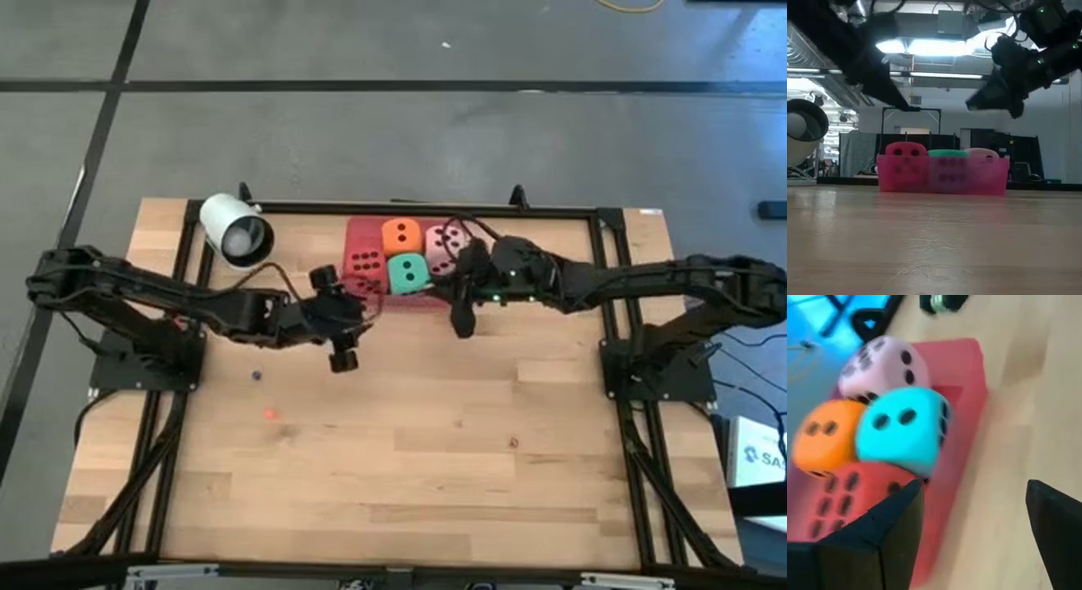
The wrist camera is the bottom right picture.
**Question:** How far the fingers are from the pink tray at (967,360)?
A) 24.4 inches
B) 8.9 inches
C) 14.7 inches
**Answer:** B)

